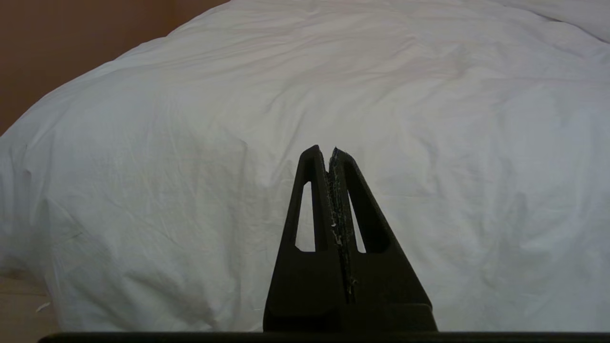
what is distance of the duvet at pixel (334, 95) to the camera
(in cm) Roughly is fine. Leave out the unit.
44
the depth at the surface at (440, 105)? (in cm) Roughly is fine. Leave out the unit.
44
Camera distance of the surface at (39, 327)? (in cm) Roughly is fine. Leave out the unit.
76
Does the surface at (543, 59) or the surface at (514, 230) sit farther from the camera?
surface at (543, 59)
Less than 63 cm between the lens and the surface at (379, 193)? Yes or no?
yes
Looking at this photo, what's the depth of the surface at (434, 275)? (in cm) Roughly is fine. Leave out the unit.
38
